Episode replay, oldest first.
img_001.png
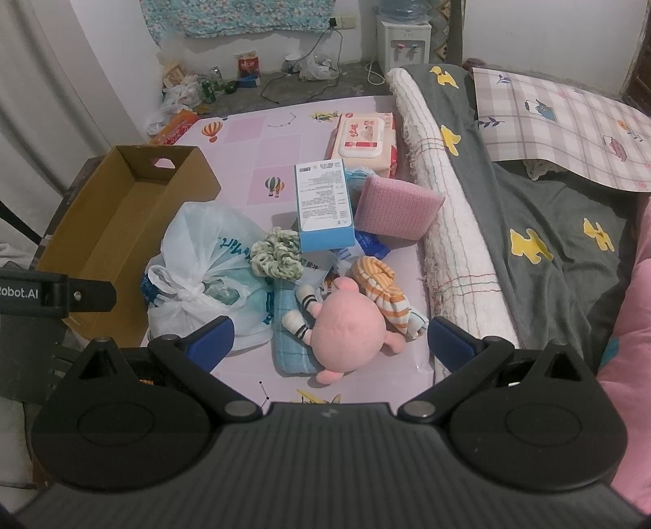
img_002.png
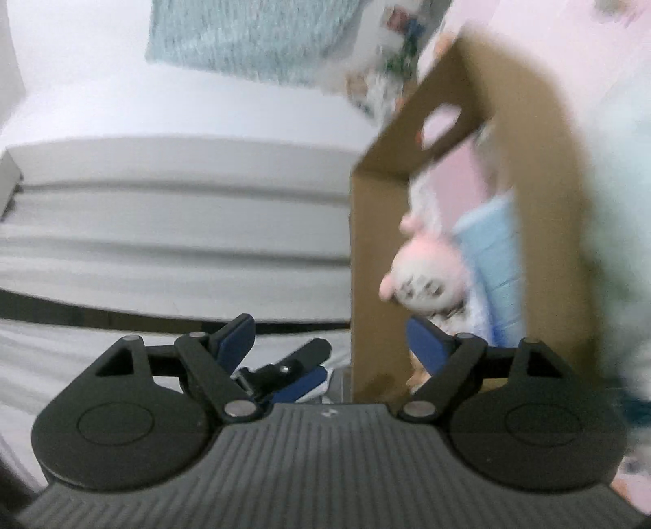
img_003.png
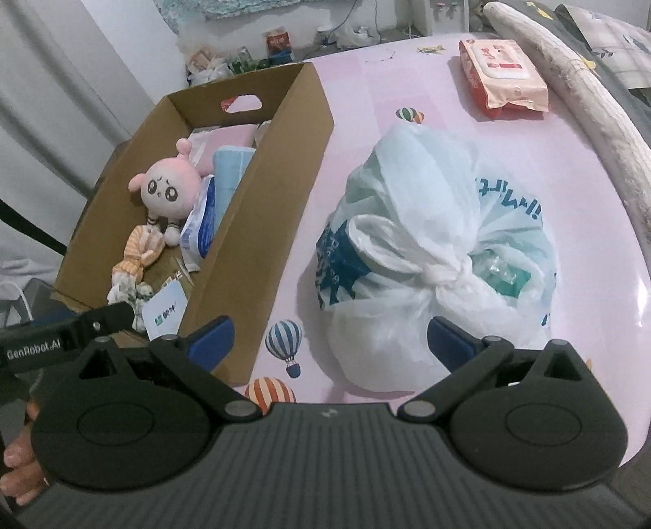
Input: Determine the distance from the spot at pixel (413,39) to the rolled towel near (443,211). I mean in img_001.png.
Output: approx. 56.7 inches
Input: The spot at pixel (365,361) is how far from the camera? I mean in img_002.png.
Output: approx. 15.4 inches
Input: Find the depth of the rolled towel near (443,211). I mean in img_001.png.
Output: approx. 15.8 inches
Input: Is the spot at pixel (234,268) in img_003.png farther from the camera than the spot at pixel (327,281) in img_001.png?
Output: no
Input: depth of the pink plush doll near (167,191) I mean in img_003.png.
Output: approx. 14.5 inches
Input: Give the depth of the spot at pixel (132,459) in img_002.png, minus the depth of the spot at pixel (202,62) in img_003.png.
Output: -55.8 inches
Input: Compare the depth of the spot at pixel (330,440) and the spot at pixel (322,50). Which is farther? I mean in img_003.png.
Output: the spot at pixel (322,50)
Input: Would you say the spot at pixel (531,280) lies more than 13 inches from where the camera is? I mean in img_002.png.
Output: no
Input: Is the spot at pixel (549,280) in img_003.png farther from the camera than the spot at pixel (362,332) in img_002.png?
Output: no
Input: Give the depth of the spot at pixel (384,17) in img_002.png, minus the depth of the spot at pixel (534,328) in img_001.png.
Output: 35.0 inches
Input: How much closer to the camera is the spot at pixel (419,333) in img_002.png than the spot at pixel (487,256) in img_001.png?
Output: 10.5 inches
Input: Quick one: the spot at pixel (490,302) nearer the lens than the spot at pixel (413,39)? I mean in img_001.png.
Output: yes
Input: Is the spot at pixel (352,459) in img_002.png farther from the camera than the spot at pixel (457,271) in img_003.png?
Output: no
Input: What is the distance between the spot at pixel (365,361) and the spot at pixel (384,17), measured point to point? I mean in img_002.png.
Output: approx. 65.0 inches
